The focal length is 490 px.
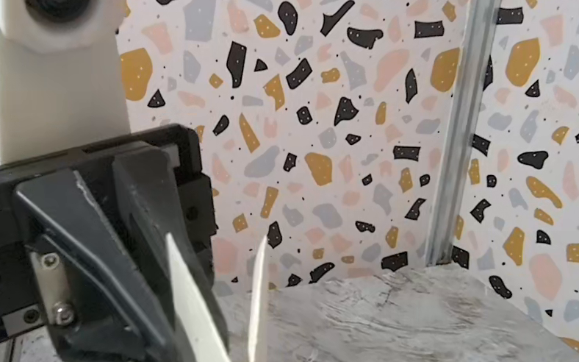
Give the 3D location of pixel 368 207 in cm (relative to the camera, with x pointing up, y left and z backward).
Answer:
(-4.6, -13.2, -87.9)

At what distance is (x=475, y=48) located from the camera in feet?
2.761

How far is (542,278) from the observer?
2.501ft

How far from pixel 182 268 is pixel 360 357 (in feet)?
1.755

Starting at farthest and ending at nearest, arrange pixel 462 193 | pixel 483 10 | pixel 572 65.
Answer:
pixel 462 193, pixel 483 10, pixel 572 65

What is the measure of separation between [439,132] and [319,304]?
360mm

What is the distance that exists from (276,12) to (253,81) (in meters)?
0.096

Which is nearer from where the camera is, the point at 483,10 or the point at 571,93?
the point at 571,93

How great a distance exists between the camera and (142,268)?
16.5 cm

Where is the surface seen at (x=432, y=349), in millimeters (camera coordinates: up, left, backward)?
(-209, -184, -657)

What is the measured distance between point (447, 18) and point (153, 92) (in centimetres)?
47.5

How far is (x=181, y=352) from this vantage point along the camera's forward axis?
13.4 cm

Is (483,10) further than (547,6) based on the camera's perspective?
Yes

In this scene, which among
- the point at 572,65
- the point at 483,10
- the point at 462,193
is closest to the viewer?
the point at 572,65

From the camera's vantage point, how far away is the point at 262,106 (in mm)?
760

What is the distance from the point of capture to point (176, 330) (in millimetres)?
139

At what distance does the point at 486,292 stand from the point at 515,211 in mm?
126

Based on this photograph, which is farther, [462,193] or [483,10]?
[462,193]

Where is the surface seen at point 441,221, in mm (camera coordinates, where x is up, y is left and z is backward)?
(-71, -268, -920)

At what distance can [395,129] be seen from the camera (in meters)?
0.855

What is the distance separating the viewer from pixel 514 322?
0.736 metres

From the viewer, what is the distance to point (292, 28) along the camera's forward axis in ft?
2.454

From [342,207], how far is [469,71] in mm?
290
